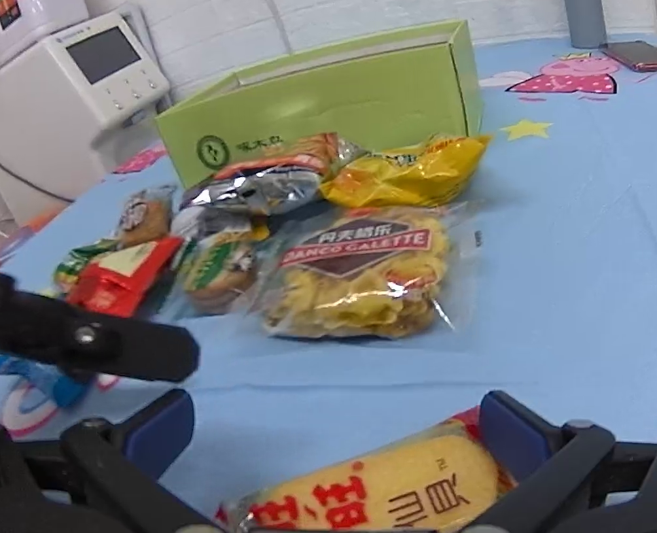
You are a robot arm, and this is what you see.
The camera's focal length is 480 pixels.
Prompt: How far does the camera sit from the phone near (647,56)?
Response: 482 millimeters.

Prompt: How far is the phone near (647,56) to the yellow cake packet near (382,498)?
Response: 621 millimeters.

Prompt: Would the spot at (7,320) be farther from the viewpoint than the spot at (207,500)?
Response: No.

Prompt: The yellow cake packet near (382,498) or the spot at (619,510), which one's closer?
Response: The spot at (619,510).

Prompt: depth of the spot at (384,522)
Response: 132 millimeters.

Prompt: distance from camera to the spot at (284,69)?
Response: 530 millimeters.

Prompt: what depth is the spot at (542,29) at
Response: 697 millimeters.

